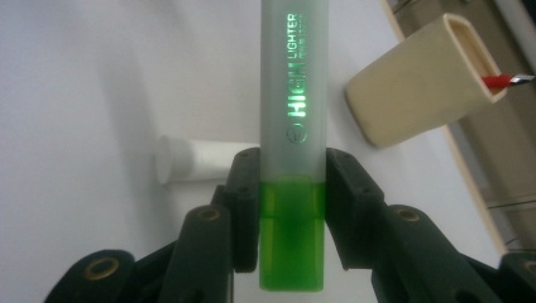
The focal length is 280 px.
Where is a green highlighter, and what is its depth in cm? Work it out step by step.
Pixel: (295, 18)
Endpoints: (260, 145), (325, 146)
Span in pixels = √((325 - 260)² + (146 - 145)²) = 65 px
Actual span ≈ 1.9 cm
Distance = focal length · actual span / span in pixels = 280 · 1.9 / 65 = 8.2 cm
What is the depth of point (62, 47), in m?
0.155
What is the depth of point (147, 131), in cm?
16.6
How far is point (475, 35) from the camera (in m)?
0.260
